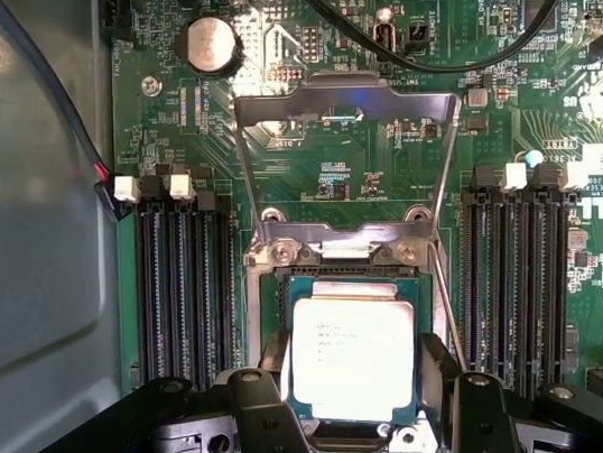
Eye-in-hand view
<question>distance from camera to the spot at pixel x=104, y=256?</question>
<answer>About 17.2 cm</answer>
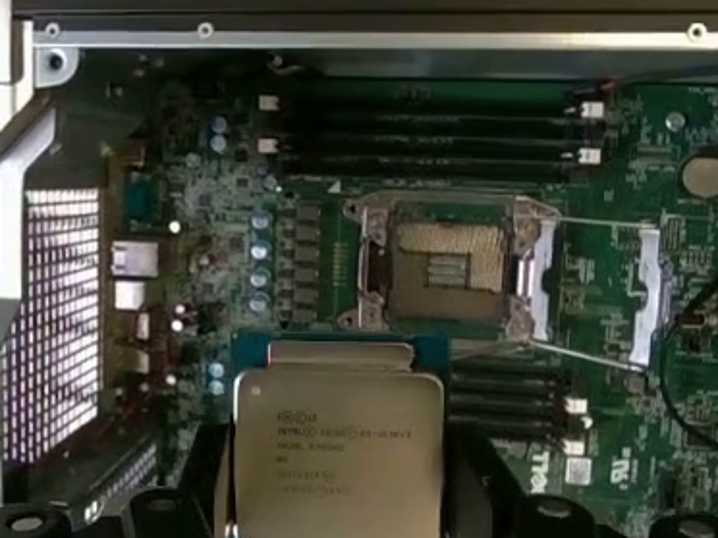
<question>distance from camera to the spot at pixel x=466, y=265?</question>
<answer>About 37.3 cm</answer>
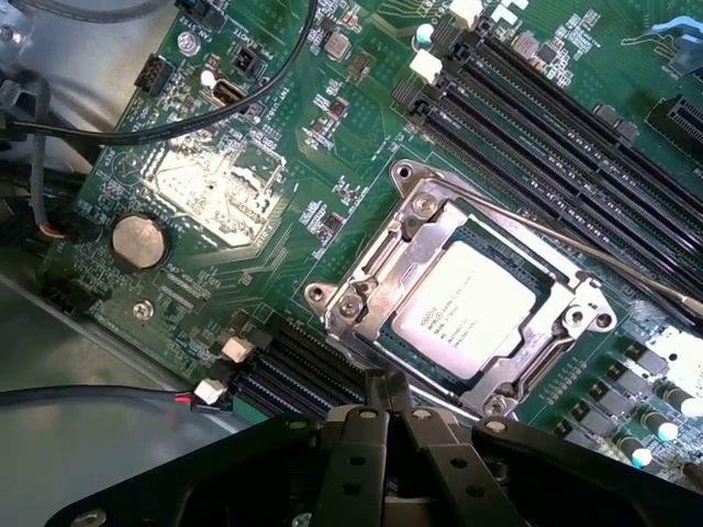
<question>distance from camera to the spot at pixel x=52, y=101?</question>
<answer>About 17.0 cm</answer>
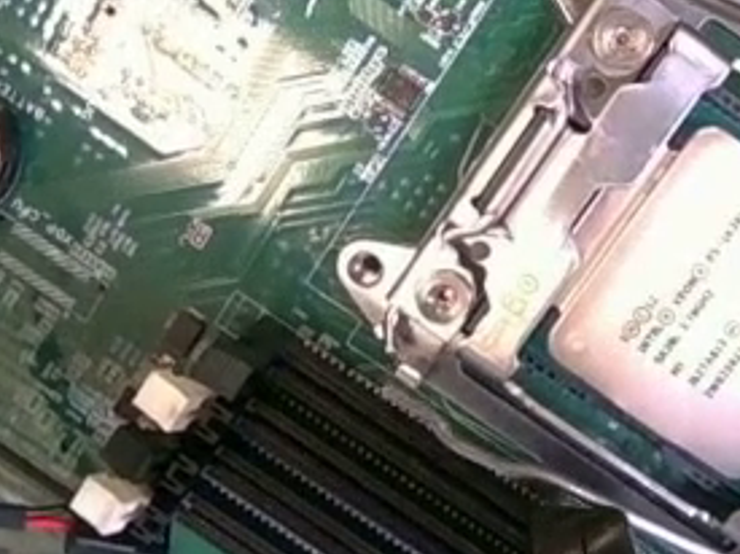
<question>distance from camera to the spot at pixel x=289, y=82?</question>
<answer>About 16.3 cm</answer>
